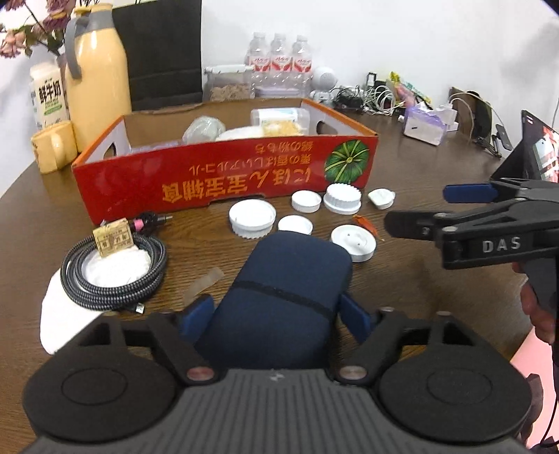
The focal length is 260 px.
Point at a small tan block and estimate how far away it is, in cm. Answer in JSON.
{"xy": [113, 238], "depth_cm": 17.5}
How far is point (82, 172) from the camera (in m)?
0.186
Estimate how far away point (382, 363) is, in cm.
6.4
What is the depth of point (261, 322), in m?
0.128
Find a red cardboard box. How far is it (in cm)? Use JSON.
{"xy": [223, 185], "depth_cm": 24.9}
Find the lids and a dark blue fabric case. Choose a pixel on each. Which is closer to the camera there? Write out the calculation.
Lids: at (251, 216), depth ~ 22.5 cm
Dark blue fabric case: at (286, 290), depth ~ 14.5 cm
Comparison: 14.5 < 22.5
Closer: dark blue fabric case
